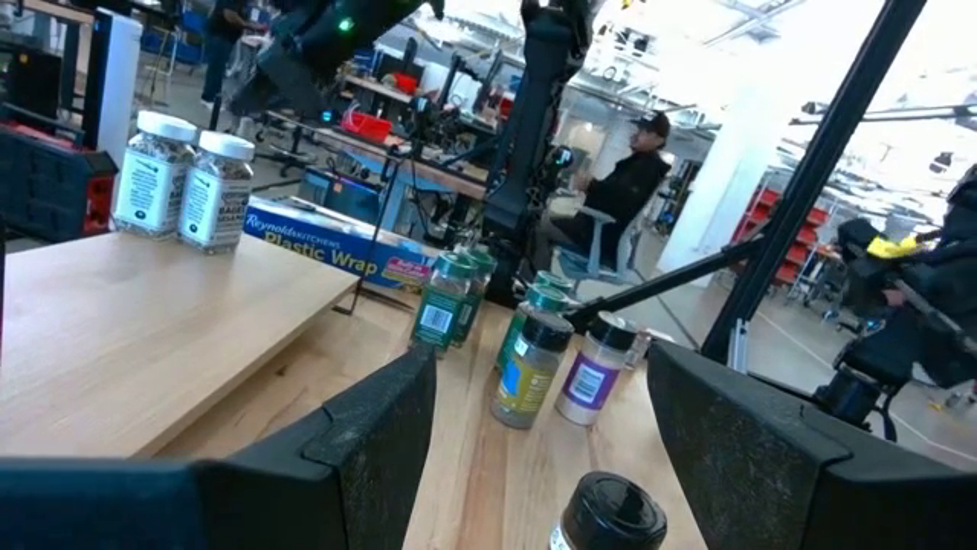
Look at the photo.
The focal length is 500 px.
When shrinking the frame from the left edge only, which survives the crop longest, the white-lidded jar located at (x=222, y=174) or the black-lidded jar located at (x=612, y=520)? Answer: The black-lidded jar.
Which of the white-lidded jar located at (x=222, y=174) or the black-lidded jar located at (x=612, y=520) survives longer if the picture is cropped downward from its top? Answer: The black-lidded jar.
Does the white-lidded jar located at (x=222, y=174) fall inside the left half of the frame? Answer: Yes.
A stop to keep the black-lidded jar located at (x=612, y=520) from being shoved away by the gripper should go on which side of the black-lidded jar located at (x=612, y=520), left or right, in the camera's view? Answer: Right.
